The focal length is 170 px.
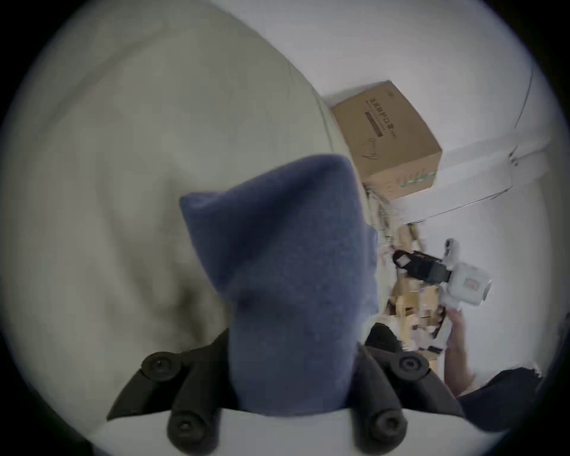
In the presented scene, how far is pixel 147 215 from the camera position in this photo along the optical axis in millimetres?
76

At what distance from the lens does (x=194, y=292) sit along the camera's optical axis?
8.9 cm

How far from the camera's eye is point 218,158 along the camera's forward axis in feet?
0.420

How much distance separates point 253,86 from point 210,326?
32.2cm

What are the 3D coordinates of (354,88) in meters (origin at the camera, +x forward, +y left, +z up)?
(0.777, -0.445, 0.907)

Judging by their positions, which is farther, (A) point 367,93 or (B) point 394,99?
(A) point 367,93

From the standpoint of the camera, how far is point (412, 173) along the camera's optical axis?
0.730 m

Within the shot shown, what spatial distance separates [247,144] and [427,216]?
293.3 cm

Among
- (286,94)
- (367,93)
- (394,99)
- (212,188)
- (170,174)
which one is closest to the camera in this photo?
(170,174)

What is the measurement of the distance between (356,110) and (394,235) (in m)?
0.793

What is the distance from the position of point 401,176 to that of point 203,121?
0.989 metres

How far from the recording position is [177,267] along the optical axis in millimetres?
85

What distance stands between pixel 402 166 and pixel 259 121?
0.806 m

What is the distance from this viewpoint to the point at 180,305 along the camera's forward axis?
0.262ft

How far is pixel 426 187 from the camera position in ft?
2.981

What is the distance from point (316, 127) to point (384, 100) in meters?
0.768

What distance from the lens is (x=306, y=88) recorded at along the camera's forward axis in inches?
22.01

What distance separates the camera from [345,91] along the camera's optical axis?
31.91 inches

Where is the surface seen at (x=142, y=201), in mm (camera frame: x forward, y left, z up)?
(75, 83, 16)

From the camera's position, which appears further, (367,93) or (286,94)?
(367,93)

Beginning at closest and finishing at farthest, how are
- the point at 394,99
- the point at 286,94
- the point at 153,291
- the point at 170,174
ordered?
the point at 153,291, the point at 170,174, the point at 286,94, the point at 394,99

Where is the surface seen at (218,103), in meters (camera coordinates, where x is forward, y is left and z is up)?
(0.141, 0.072, 0.136)
